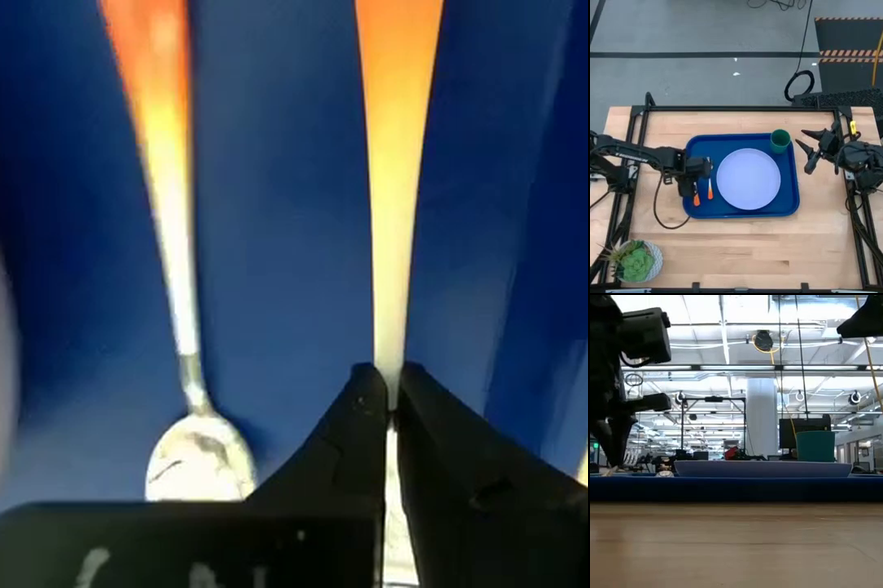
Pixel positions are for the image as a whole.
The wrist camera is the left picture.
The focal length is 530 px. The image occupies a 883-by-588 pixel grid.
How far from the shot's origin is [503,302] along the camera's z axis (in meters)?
0.129

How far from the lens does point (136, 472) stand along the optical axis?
0.188m

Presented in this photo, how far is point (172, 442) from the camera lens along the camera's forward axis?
16.6 centimetres

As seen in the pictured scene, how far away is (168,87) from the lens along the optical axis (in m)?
0.123

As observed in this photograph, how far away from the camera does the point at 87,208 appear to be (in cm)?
14.5

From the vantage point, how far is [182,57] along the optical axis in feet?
0.393

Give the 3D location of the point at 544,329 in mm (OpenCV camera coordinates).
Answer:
(60, 8, 120)

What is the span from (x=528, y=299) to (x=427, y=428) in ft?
0.208

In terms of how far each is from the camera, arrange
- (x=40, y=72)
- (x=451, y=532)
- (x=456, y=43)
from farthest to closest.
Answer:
(x=40, y=72) > (x=456, y=43) > (x=451, y=532)

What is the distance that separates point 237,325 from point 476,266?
0.226 ft

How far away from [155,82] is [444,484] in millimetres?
104

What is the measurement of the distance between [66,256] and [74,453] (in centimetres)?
7.7

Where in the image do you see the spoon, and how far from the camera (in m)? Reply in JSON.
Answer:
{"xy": [170, 245], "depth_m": 0.140}

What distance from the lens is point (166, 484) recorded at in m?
0.167

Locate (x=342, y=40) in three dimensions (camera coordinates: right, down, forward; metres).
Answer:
(0.010, -0.054, 0.113)

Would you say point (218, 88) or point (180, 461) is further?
point (180, 461)

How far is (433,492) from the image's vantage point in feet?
0.247
